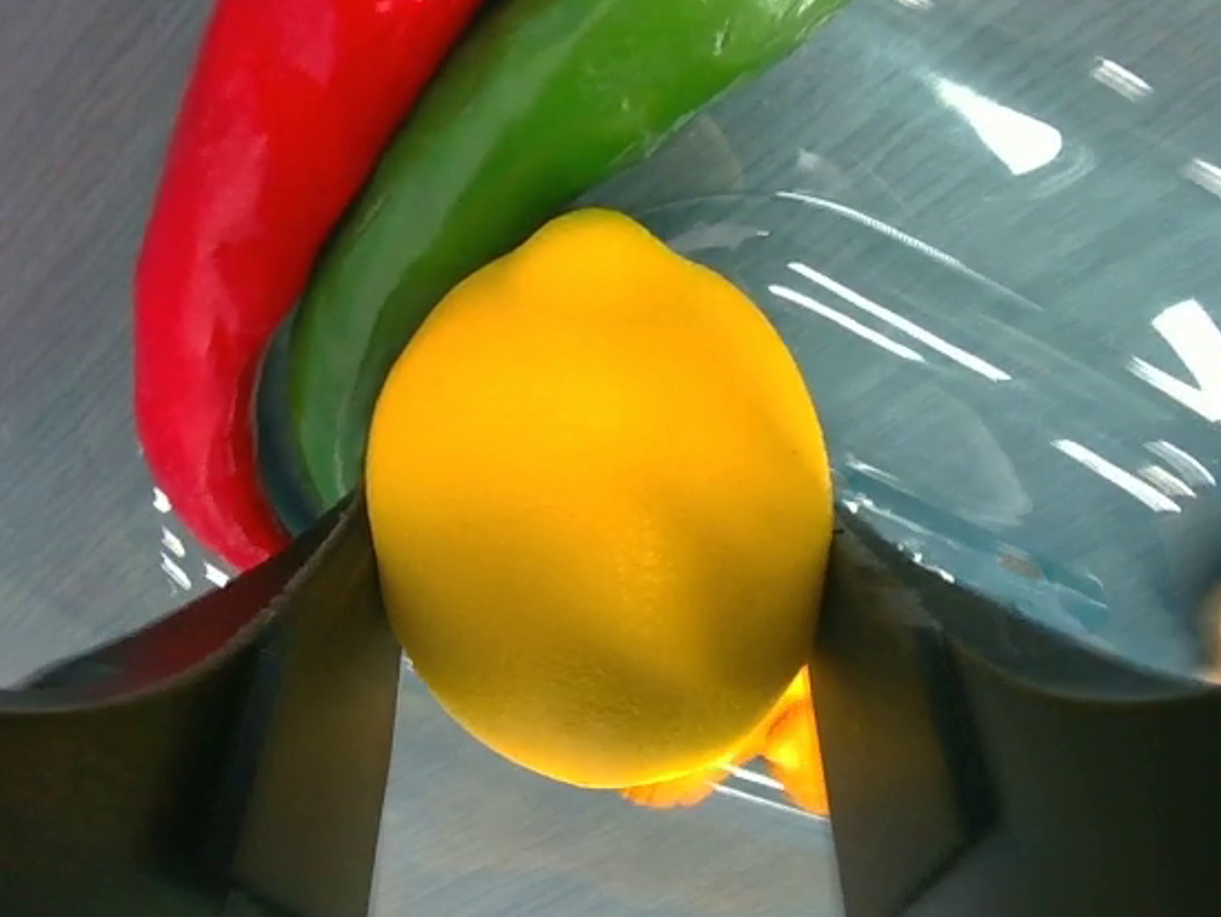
The real-world width of the yellow food near 602,480 is close to 68 mm.
The z-distance from the camera to the yellow food near 602,480 is 105 mm.
